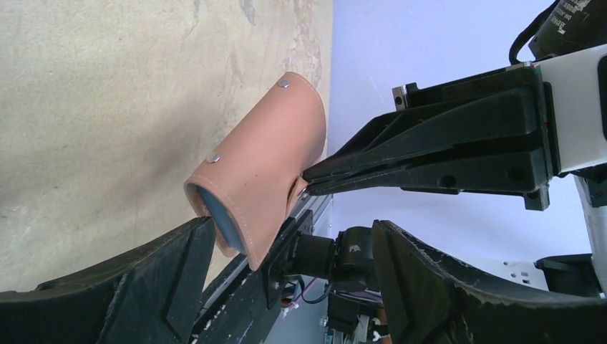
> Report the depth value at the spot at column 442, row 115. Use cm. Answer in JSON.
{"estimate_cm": 16.5}
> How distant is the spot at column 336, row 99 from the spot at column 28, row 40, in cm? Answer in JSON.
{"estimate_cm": 60.1}
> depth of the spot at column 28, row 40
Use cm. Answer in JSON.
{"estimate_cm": 12.9}
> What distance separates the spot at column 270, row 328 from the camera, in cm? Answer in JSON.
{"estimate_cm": 43.9}
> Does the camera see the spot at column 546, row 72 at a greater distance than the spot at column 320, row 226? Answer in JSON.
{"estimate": false}
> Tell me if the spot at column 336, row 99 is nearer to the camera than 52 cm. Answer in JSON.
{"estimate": false}
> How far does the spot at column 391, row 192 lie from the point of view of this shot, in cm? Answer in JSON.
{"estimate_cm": 72.0}
